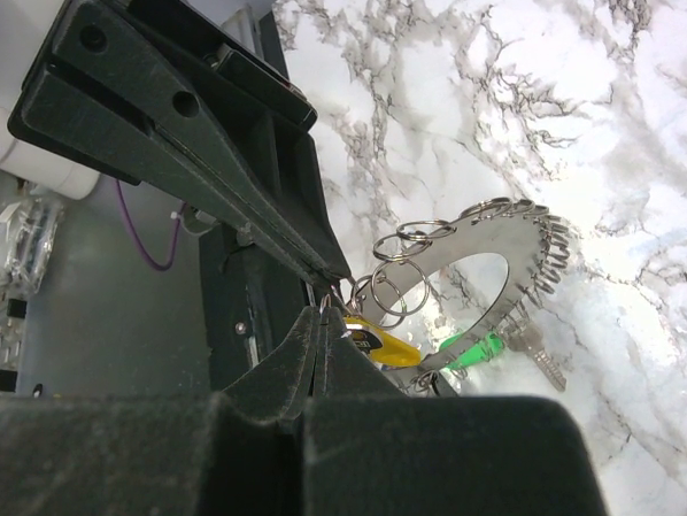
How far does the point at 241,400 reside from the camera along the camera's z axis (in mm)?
75

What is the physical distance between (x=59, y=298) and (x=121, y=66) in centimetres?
63.1

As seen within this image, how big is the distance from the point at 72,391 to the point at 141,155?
0.529 m

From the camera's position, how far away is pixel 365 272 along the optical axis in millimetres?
389

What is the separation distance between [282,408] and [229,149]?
10.8cm

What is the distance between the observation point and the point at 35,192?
0.738 m

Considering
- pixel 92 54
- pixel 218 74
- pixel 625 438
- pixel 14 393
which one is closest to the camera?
pixel 92 54

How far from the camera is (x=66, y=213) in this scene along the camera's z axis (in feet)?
2.413

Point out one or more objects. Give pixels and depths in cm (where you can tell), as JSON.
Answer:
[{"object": "plain silver key", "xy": [538, 360], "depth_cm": 29.7}, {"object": "keyring", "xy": [522, 236]}, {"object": "green key", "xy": [471, 354], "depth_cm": 31.5}, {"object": "yellow key", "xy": [386, 344]}]

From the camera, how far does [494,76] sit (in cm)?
38.8

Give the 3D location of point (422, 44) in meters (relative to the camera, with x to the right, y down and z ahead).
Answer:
(0.078, -0.211, 0.444)

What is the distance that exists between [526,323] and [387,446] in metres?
0.299

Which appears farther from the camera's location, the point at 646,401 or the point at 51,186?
the point at 51,186

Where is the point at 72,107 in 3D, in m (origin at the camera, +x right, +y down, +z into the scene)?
(-0.091, -0.050, 0.149)

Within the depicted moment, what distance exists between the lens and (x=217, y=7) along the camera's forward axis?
0.638 meters

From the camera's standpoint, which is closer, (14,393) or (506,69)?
(506,69)

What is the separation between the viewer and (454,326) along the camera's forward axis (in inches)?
13.19

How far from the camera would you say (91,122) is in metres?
0.152
